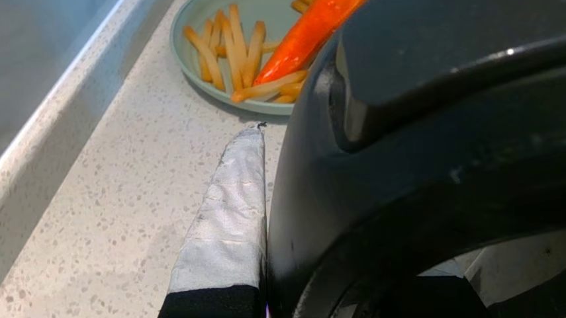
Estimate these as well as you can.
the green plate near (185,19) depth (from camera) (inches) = 15.3
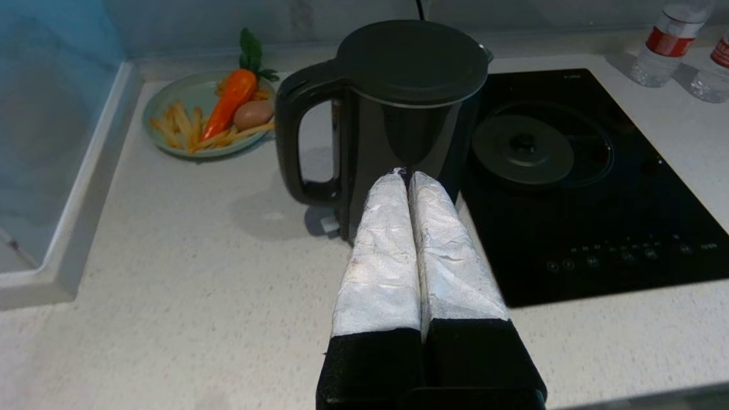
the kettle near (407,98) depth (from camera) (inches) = 13.3
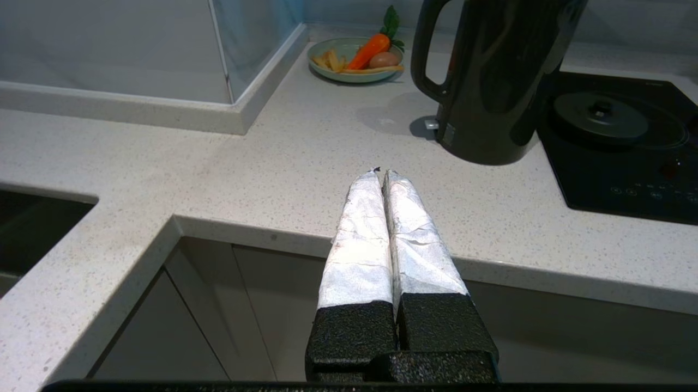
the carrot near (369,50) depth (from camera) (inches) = 27.9
